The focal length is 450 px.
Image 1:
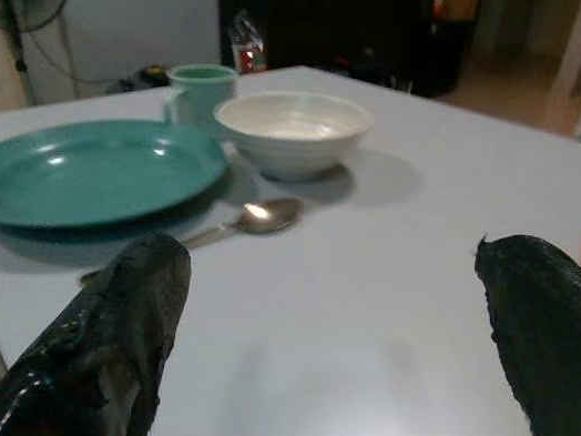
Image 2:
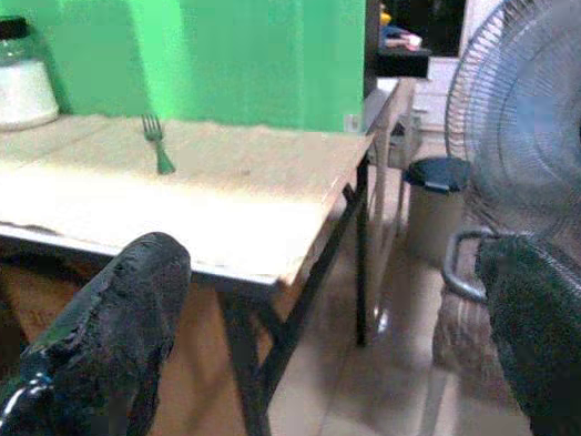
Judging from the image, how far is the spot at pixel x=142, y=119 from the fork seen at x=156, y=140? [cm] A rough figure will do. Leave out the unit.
12
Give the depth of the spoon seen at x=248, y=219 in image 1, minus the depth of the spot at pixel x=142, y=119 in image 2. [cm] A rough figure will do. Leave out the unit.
-39
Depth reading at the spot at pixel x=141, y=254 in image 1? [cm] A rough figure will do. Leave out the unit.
8
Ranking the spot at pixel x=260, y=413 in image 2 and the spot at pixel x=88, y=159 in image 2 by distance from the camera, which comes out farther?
spot at pixel x=88, y=159 in image 2
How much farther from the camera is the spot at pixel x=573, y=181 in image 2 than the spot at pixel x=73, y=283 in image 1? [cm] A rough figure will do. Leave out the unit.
27
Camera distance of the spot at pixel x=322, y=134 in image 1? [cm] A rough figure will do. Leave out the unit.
50
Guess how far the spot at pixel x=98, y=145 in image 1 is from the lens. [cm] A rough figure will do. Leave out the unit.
49
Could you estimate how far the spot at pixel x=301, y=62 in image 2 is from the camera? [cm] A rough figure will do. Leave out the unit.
61
